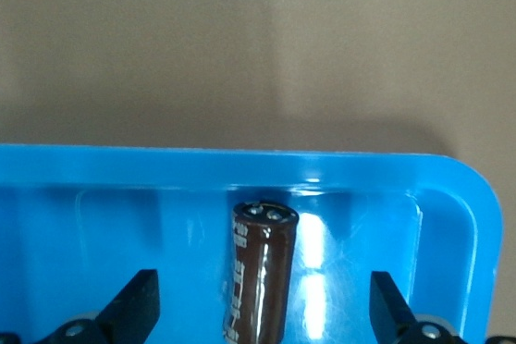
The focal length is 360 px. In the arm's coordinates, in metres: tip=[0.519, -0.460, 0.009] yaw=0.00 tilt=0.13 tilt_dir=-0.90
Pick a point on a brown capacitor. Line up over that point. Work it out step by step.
Brown capacitor: at (263, 301)
Going straight down, the gripper lands at: (264, 291)
Gap right in the image: about -0.001 m
Gap up in the image: about 0.003 m
Image right, in the arm's axes = (cos(yaw), sin(yaw)) = (cos(0.00), sin(0.00)) = (1.000, 0.000)
Image up, in the arm's axes = (-sin(yaw), cos(yaw)) = (0.000, 1.000)
Move = gap right * image right + gap up * image up = -0.001 * (1.000, 0.000) + 0.003 * (0.000, 1.000) = (-0.001, 0.003) m
Goal = tip + move = (0.519, -0.460) + (-0.001, 0.003) = (0.518, -0.457) m
Distance to move = sqrt((-0.001)^2 + 0.003^2) = 0.003 m
Lined up to begin with (within 0.02 m)? 0.003 < 0.02, so yes
